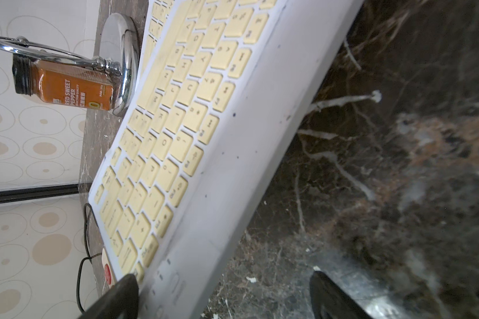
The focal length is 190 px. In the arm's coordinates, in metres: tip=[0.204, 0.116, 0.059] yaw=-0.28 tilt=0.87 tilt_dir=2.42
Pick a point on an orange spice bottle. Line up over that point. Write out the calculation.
Orange spice bottle: at (62, 83)
Spot straight below the gripper: (225, 280)
Gap right in the image ≈ -0.279 m
Gap up in the image ≈ 0.134 m
Image right, in the arm's axes = (cos(yaw), sin(yaw)) = (cos(-0.28), sin(-0.28)) = (0.961, -0.276)
Image up, in the arm's axes = (-sin(yaw), cos(yaw)) = (0.276, 0.961)
Move = gap right × image right + gap up × image up = -0.279 × (0.961, -0.276) + 0.134 × (0.276, 0.961) = (-0.231, 0.206) m
Target = tip + move = (0.204, 0.116) + (-0.231, 0.206) = (-0.027, 0.322) m
Distance to move = √((-0.231)² + 0.206²) = 0.310 m
Lined up to begin with (within 0.02 m)? 0.310 ≥ 0.02, so no
